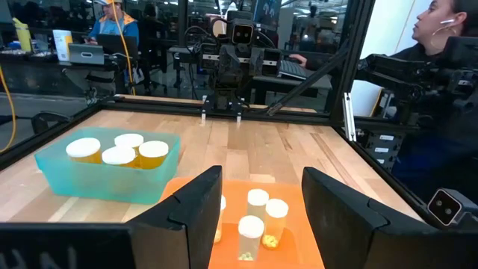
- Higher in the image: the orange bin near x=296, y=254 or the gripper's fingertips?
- In the image, the gripper's fingertips appear higher than the orange bin near x=296, y=254.
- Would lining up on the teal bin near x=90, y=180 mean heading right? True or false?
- False
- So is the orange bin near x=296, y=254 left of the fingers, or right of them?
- For the orange bin near x=296, y=254, it's right.
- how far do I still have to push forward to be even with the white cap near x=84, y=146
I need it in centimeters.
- Close to 24.7 centimeters.
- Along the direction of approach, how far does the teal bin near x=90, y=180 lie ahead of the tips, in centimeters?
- 21.2 centimeters or so.
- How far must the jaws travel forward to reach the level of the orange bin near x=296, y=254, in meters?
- Roughly 0.145 meters.
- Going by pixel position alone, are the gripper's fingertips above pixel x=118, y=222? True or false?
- True.
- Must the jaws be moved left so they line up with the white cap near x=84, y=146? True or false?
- True
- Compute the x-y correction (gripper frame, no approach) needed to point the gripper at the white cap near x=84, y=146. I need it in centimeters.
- Shift 25.5 centimeters to the left and 8.6 centimeters down.
